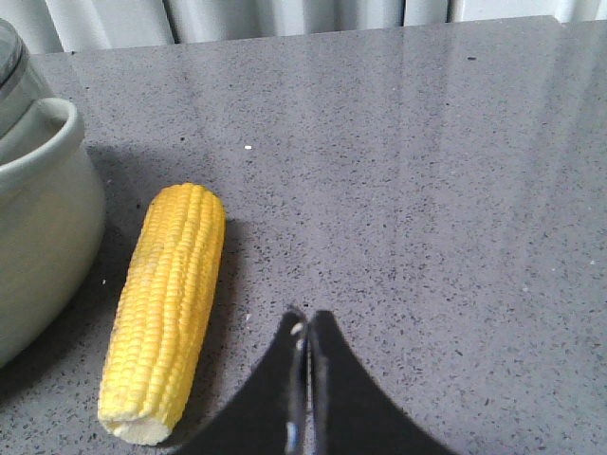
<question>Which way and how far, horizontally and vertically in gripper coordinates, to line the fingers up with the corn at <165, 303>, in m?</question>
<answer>0.071 metres to the left, 0.053 metres down.</answer>
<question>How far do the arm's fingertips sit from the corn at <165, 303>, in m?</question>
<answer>About 0.139 metres.</answer>
